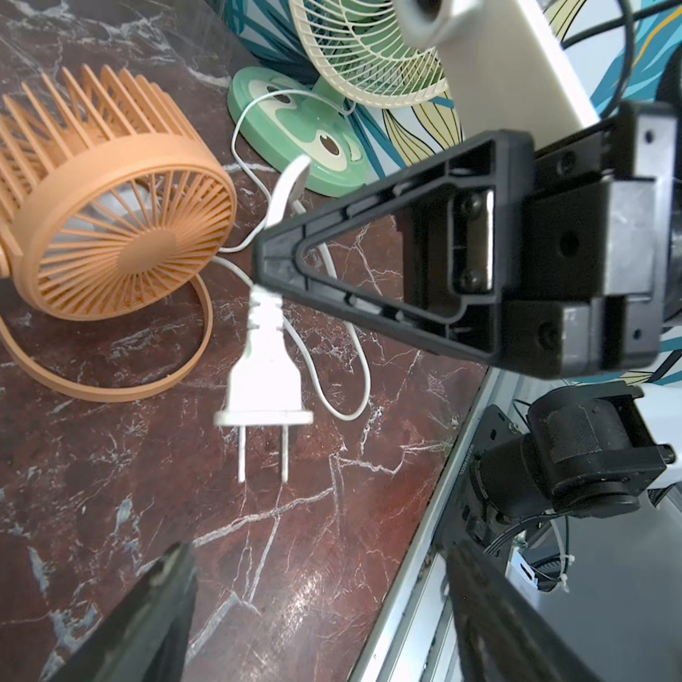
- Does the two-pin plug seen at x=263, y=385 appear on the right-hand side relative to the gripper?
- No
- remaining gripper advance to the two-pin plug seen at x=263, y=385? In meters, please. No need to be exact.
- 0.03 meters
